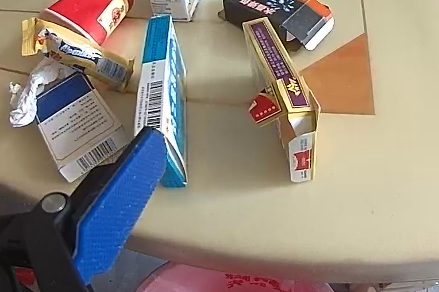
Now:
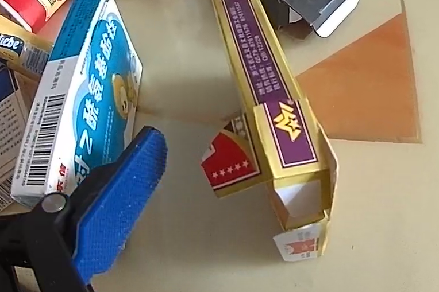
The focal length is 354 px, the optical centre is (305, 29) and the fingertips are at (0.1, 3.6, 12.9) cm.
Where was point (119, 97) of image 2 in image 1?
[181, 90]
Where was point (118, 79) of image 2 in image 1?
[179, 78]
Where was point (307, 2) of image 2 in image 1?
[298, 27]
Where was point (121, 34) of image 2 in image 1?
[177, 48]
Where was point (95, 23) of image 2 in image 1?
[169, 40]
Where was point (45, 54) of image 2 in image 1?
[115, 63]
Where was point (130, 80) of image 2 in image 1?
[183, 79]
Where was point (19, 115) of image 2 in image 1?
[99, 105]
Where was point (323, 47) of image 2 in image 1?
[309, 57]
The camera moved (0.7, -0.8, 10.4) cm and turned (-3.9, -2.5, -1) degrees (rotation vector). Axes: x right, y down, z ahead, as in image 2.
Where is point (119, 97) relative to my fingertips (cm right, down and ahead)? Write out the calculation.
In image 1: (181, 90)
Lens distortion: too large to triangulate
Depth ≈ 14.9 cm
Right of the camera ≈ -8.8 cm
Down from the camera ≈ 3.2 cm
Offset = (right, down, depth) − fingertips = (-8.8, 3.2, 14.9) − (0.1, 3.6, 12.9) = (-8.9, -0.4, 2.0) cm
If I closed now, would that point be between the fingertips? no
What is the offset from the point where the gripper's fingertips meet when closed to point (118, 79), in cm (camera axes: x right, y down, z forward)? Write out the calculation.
In image 1: (179, 78)
Lens distortion: too large to triangulate
Depth ≈ 15.1 cm
Right of the camera ≈ -9.0 cm
Down from the camera ≈ 2.4 cm
Offset = (right, down, depth) − fingertips = (-9.0, 2.4, 15.1) − (0.1, 3.6, 12.9) = (-9.1, -1.2, 2.2) cm
If I closed now, would that point be between the fingertips? no
